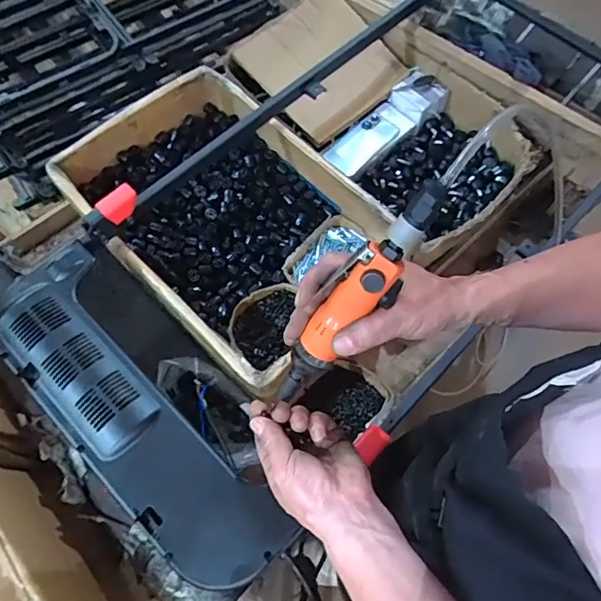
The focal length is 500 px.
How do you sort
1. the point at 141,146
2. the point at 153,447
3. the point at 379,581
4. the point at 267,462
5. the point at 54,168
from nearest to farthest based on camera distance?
the point at 379,581
the point at 267,462
the point at 153,447
the point at 54,168
the point at 141,146

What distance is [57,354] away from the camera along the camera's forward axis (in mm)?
623

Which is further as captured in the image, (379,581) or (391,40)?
(391,40)

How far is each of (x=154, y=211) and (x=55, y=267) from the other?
0.250 m

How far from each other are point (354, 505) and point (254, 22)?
1.760m

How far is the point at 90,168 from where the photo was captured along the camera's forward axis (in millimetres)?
911

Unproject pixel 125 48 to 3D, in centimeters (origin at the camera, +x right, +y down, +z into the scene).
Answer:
(-54.1, -77.8, 154.4)

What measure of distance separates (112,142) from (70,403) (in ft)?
1.687

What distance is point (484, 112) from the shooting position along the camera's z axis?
961 millimetres

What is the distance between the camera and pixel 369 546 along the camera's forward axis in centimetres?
43.6

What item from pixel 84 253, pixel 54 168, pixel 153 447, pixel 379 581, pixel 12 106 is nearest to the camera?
pixel 379 581

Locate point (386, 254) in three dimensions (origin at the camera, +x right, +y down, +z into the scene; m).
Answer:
(0.070, -0.037, 0.408)

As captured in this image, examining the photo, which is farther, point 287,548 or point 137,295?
point 137,295

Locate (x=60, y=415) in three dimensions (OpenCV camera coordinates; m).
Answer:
(-0.284, 0.136, 0.596)

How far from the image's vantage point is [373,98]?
0.986 metres

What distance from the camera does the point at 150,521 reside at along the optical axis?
56.2cm

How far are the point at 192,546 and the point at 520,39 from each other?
3.149 feet

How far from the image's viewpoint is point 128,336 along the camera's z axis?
0.957m

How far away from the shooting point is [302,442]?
51.0 centimetres

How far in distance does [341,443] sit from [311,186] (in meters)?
0.526

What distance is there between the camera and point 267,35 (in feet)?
3.233

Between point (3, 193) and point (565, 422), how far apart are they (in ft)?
5.828
